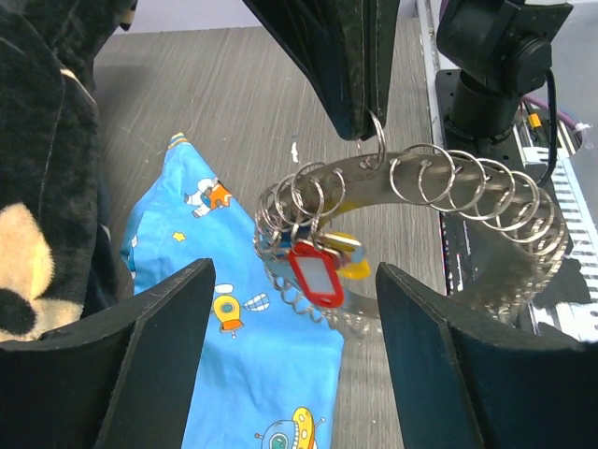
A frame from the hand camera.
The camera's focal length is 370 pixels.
the blue cloth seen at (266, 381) depth (from camera): 271 mm
the blue cloth left/right of gripper: left
